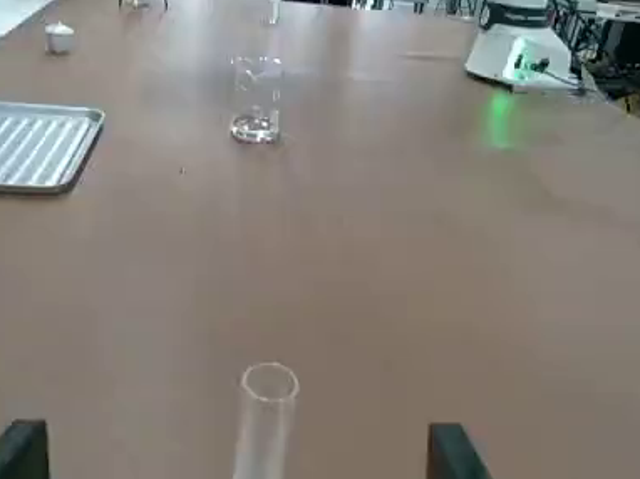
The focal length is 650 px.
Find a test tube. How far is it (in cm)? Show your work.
Pixel: (270, 386)
Opposite edges: (236, 454), (284, 459)
Size in the image = √((284 − 236)² + (459 − 454)²) = 48 px
Real size ≈ 1.7 cm
Depth = focal length × real size ÷ size in the image = 650 × 1.7 ÷ 48 = 23.0 cm
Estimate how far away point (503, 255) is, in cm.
67.0
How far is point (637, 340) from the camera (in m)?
0.559
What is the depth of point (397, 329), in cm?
54.2
